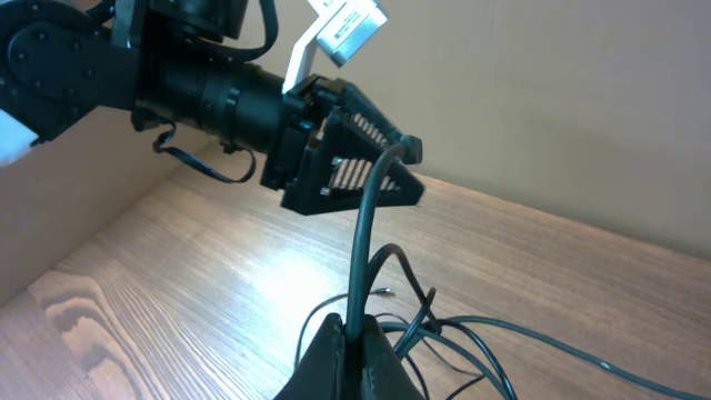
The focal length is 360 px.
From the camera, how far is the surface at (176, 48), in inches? 9.2 in
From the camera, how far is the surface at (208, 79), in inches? 9.2 in
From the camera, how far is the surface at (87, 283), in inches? 29.5 in
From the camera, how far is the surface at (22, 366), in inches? 25.3 in
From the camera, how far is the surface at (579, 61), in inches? 18.1 in
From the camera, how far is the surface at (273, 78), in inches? 9.7 in
